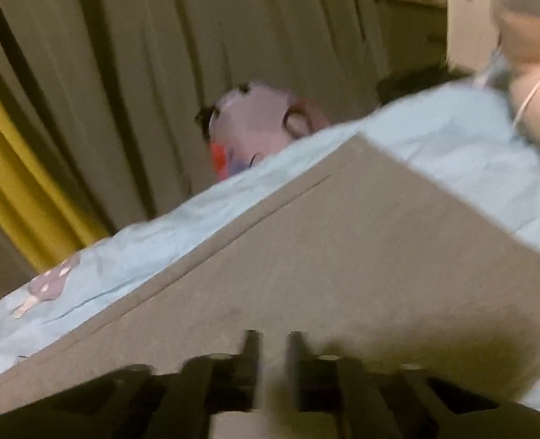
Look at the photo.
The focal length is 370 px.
Quick sanity check: point [133, 189] more than 200 centimetres out from the camera? Return a boolean.
=> False
Quick sanity check: point [239, 25] more than 200 centimetres out from the camera? Return a boolean.
=> False
Quick sanity check: point [422, 351] more than 10 centimetres out from the camera? Return a boolean.
=> True
Quick sanity check: point [371, 211] more than 20 centimetres out from the camera? Return a boolean.
=> True
Quick sanity check: point [1, 231] more than 30 centimetres out from the camera? Return a boolean.
=> True
Quick sanity check: point [434, 25] more than 30 centimetres out from the camera? Return a boolean.
=> True
From the camera, how far is point [325, 199]?
=> 27.6 centimetres.
Point [239, 25] and point [325, 199]: distance?
=> 78.6 centimetres.
